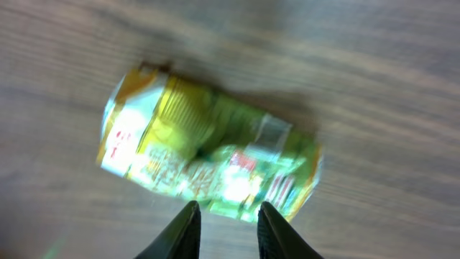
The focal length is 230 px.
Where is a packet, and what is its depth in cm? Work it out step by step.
Position in the image: (192, 143)
Edges: (105, 111), (312, 188)
Size in pixels = sqrt((312 - 105)^2 + (188 - 111)^2) = 221 px
Physical size ≈ 13.6 cm
Depth = focal length * physical size / size in pixels = 230 * 13.6 / 221 = 14.2 cm
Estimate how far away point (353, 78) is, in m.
0.14
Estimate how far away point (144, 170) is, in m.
0.14
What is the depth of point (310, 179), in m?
0.15
